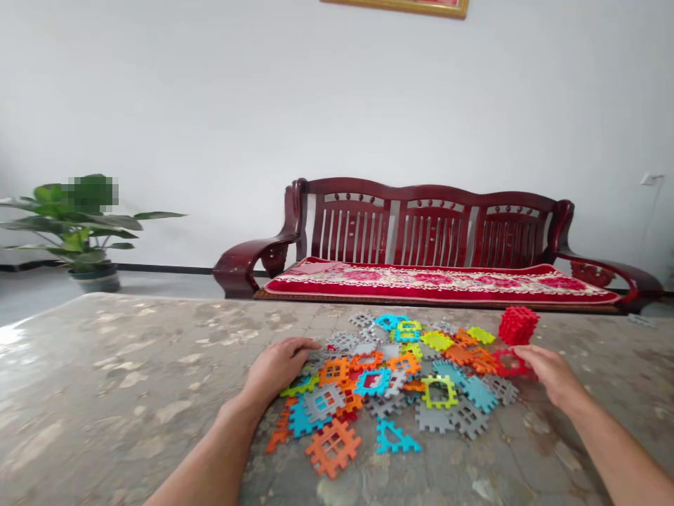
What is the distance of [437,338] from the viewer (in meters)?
0.417

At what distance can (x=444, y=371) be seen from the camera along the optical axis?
35.5 cm

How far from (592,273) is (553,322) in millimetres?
843

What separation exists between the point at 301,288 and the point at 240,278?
0.220 metres

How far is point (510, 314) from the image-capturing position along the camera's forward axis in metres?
0.399

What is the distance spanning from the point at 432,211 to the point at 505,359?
1.107 m

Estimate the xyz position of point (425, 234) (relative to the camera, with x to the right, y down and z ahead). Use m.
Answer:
(0.533, -0.152, 1.258)

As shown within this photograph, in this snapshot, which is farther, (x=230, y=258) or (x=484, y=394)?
(x=230, y=258)

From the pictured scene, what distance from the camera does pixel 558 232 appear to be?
1.068 m

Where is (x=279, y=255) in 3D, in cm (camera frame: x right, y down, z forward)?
(-26.6, 1.4, 123.1)

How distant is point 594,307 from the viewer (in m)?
0.713

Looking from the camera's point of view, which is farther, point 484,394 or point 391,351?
point 391,351

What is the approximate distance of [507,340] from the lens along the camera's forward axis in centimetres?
41.3

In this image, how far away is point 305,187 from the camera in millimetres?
1340

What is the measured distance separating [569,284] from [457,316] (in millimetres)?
999

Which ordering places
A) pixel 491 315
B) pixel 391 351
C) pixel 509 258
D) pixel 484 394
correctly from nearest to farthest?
1. pixel 484 394
2. pixel 391 351
3. pixel 491 315
4. pixel 509 258

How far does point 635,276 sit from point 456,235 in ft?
2.767

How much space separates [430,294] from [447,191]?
0.840m

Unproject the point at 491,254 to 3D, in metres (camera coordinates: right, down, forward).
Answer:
(0.973, 0.011, 1.203)

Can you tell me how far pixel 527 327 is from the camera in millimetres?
379

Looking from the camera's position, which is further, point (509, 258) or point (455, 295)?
point (509, 258)

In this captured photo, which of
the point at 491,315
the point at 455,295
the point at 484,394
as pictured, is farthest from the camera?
the point at 455,295

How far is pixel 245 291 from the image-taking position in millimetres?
1006
